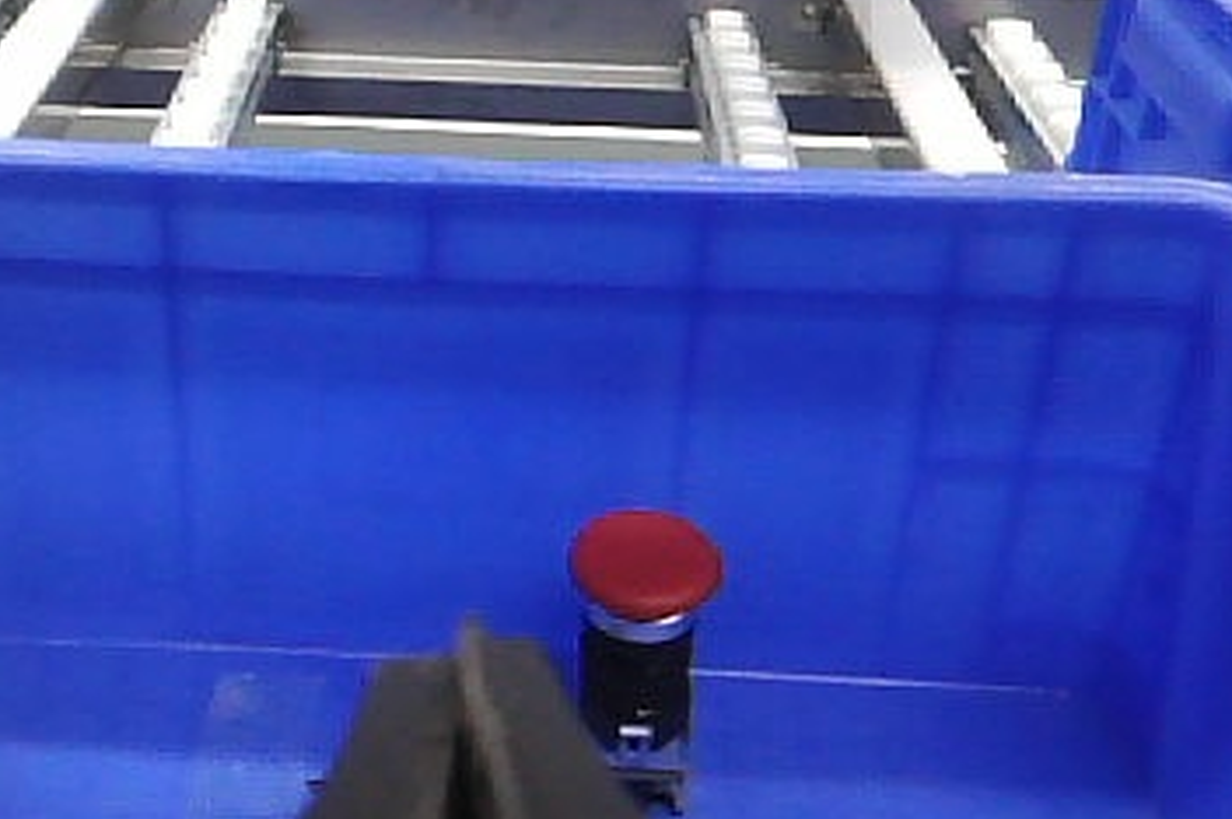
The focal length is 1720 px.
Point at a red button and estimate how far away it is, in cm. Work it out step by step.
Position in the image: (642, 561)
Edges: (572, 567), (722, 567)
Size in pixels = 722 - 572 = 150 px
Real size ~ 3.8 cm
Distance = focal length * real size / size in pixels = 1720 * 3.8 / 150 = 43.6 cm
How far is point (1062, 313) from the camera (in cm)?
44.5
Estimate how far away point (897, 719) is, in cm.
49.2
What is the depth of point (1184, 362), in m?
0.446
